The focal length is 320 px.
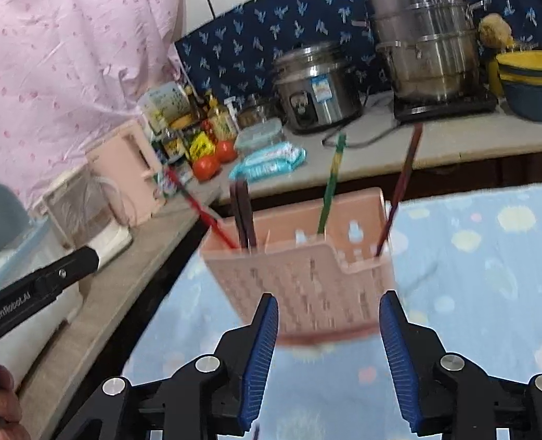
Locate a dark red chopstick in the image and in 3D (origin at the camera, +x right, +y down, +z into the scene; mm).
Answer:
[406,169], at (124, -48, 278)

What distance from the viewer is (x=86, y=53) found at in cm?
83.7

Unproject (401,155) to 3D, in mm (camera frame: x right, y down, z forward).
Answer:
(269, -137, 622)

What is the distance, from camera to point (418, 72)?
2.206 feet

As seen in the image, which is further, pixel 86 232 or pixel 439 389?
pixel 86 232

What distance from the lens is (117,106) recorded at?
1003 millimetres

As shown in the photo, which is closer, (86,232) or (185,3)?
(86,232)

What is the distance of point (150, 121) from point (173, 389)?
1.25 m

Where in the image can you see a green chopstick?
[333,183]

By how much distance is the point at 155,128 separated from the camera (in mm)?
1175

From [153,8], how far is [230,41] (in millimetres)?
363

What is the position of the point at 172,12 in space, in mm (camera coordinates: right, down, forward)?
(-457, -862, 1116)

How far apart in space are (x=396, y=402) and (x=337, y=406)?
0.06 metres

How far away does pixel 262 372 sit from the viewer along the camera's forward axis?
3.39 inches

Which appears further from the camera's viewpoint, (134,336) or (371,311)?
(134,336)

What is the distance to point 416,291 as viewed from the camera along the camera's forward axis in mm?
347

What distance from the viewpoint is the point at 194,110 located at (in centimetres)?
117.9

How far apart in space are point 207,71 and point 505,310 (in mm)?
1337

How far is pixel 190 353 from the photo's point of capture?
40.1 centimetres
